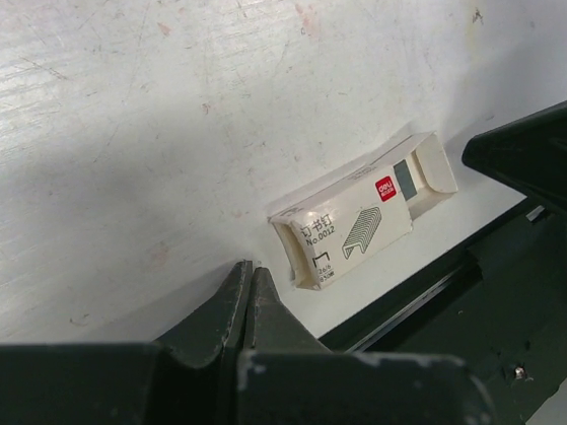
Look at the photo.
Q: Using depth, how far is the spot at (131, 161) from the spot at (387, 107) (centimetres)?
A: Approx. 11.1 centimetres.
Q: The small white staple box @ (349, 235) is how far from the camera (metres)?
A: Approx. 0.151 metres.
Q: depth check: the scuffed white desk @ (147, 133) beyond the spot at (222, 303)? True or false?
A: True.
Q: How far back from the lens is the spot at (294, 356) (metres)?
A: Approx. 0.033 metres.
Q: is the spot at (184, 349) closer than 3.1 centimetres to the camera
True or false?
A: False.
